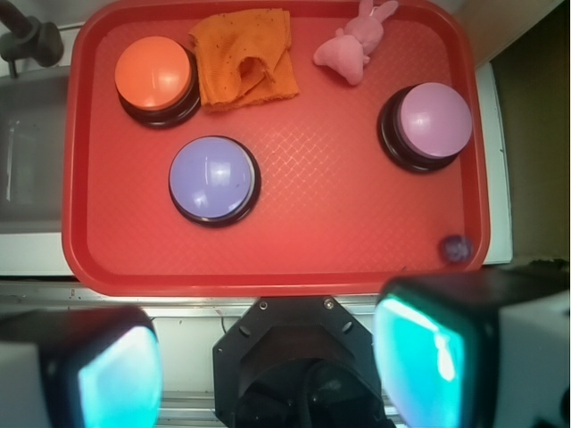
Input: open gripper how much for the purple button? A rough figure will do.
Output: 3 in
Input: Could you estimate how far the purple button is from the camera? A rough figure will do.
Output: 10 in
